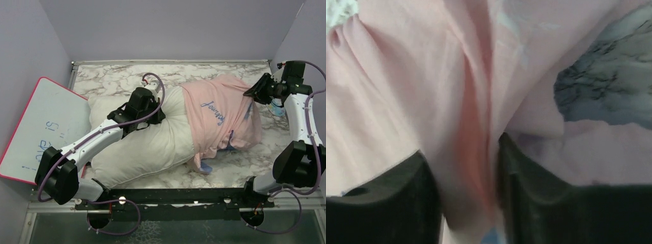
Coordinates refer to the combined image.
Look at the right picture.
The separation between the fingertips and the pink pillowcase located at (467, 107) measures 2.1 centimetres.
